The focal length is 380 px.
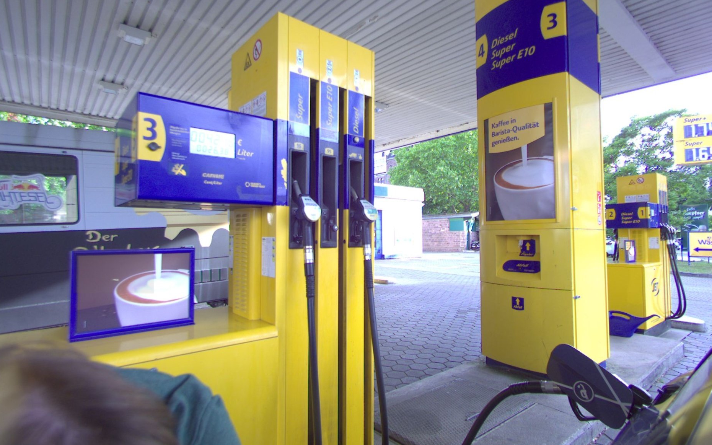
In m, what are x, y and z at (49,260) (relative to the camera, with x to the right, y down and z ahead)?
(-3.38, 0.40, 4.12)

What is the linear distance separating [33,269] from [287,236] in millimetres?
17437

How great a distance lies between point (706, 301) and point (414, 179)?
29033 mm

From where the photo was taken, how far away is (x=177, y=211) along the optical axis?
4.89 metres

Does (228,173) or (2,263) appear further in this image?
(2,263)

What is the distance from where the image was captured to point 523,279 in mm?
13455

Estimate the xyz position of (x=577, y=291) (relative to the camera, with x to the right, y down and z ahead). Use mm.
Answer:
(5951, 1794, 10378)

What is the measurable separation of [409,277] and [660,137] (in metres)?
21.6

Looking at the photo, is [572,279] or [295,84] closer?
[295,84]

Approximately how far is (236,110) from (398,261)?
67.2 ft

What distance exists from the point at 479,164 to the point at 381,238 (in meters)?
19.7

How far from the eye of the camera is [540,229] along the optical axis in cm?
339

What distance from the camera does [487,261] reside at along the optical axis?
3.79 m

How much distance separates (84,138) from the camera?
4.46 metres

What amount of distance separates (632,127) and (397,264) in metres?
16.4

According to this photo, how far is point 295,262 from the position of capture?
63.8 feet

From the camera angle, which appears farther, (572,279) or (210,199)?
(572,279)

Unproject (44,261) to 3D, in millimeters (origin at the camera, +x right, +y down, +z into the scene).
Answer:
(-3399, 416, 4080)

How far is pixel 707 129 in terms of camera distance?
54.1 ft

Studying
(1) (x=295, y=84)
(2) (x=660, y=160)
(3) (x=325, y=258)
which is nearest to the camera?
(1) (x=295, y=84)

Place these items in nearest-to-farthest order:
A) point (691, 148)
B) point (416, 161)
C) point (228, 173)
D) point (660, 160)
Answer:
point (228, 173), point (691, 148), point (660, 160), point (416, 161)

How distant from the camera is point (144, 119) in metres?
1.31

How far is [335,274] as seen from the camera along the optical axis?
10384 mm
